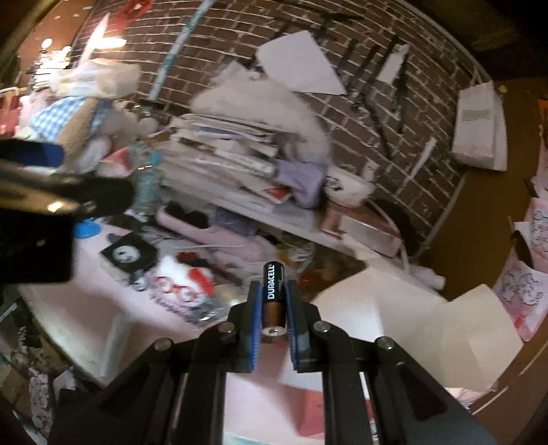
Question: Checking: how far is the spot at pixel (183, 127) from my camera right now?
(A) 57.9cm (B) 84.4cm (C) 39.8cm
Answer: C

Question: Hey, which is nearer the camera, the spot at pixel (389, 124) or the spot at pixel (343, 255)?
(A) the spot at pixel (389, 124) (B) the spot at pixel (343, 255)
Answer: B

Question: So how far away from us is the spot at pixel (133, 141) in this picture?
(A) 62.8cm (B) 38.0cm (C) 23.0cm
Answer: B

